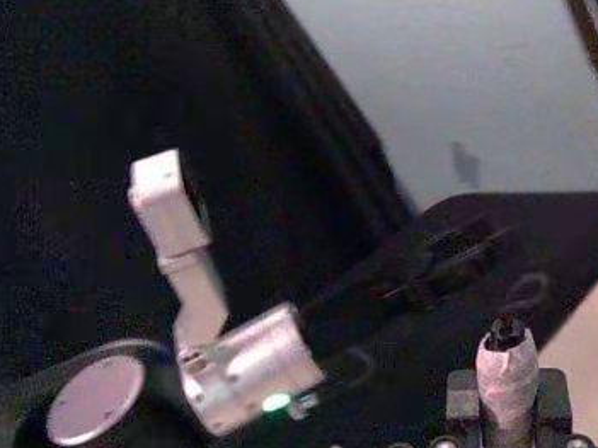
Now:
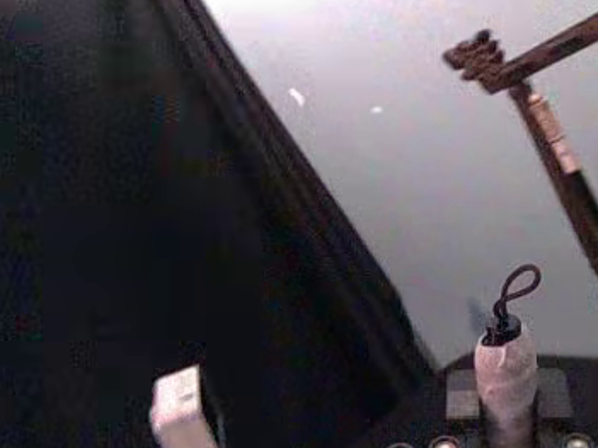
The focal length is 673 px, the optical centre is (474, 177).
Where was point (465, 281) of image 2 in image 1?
[452, 122]
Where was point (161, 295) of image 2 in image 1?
[139, 135]
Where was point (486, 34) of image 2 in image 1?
out of view
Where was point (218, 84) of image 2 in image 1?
out of view
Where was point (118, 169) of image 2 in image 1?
[83, 2]
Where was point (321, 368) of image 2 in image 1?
[306, 212]
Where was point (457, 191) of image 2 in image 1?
[444, 23]
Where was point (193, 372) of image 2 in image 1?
[172, 155]
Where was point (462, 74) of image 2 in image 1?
out of view
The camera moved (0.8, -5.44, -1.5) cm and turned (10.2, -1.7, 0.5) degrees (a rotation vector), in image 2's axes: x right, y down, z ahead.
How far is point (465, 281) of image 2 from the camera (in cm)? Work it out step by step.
In image 1: (452, 122)
Lens distortion: small
Corrected for the turn = (452, 122) rotated by (-10.2, 1.7, -0.5) degrees = (472, 242)
Parallax in y = 242 − 281 = -39 px
Pixels from centre = 242 − 177 = 65 px
Depth = (focal length × move down − pixels from centre × move ahead) ÷ parallax = (673 × (-5.44) − 65 × (-1.5)) ÷ (-39) = (-3661.12 − (-97.5)) ÷ (-39) = -3563.62 ÷ (-39) = 91.4 cm
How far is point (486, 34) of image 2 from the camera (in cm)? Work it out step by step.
In image 1: out of view, so can't triangulate
Depth by eye ≈ 41.4 cm
